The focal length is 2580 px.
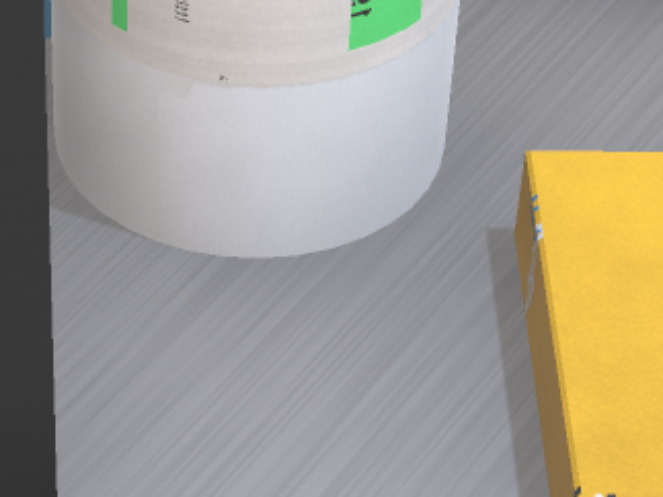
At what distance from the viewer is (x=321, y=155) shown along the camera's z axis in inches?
18.22

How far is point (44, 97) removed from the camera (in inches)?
14.41

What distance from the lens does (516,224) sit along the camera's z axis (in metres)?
0.48

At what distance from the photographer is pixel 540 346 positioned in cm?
44.7

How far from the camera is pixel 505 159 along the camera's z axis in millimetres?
501
